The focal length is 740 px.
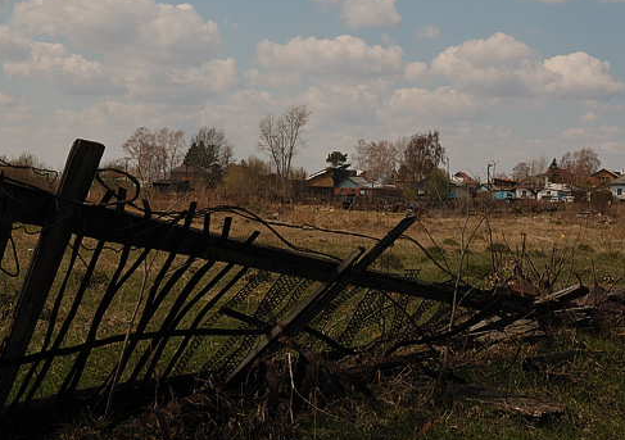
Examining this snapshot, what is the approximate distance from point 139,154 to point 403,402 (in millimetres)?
49065

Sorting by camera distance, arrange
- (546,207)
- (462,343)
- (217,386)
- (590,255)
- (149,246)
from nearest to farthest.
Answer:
(149,246) < (217,386) < (462,343) < (590,255) < (546,207)

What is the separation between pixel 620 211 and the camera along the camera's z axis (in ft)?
138

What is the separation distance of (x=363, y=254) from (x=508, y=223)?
30.9 m

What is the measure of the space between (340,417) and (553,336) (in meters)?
3.05

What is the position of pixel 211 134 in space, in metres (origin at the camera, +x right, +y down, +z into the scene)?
(-9.95, -8.59, 73.82)

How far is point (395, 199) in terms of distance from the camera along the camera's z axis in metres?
52.6

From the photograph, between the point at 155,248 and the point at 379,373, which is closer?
the point at 155,248

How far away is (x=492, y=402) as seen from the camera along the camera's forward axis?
558 cm

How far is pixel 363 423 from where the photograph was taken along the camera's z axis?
5148 mm

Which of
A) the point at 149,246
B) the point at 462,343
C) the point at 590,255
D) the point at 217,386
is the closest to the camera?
the point at 149,246

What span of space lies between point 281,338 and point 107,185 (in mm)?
1580

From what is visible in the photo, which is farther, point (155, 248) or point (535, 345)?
point (535, 345)

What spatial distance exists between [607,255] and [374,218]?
56.0 feet

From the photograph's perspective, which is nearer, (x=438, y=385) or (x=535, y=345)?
(x=438, y=385)

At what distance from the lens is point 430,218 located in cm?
3529

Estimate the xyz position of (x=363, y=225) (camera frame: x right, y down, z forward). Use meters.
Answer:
(2.21, 0.20, 31.47)

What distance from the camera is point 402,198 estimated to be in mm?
53747

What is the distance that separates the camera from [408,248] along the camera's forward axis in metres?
19.6

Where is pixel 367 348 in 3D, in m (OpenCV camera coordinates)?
(0.44, 1.00, 5.89)

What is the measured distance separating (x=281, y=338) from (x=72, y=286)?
7527 mm

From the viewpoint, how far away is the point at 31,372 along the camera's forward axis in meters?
4.04

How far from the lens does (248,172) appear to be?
212 feet
